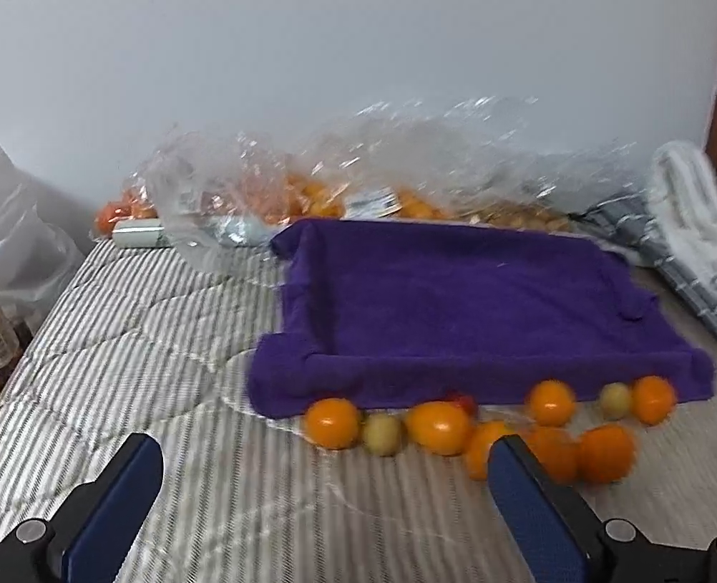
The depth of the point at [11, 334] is 0.392 meters.
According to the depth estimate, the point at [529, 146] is 0.502 meters from the camera.
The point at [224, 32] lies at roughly 0.447 meters from the camera.
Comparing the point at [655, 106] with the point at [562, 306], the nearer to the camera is the point at [562, 306].
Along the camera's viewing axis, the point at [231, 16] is 0.437 meters out.
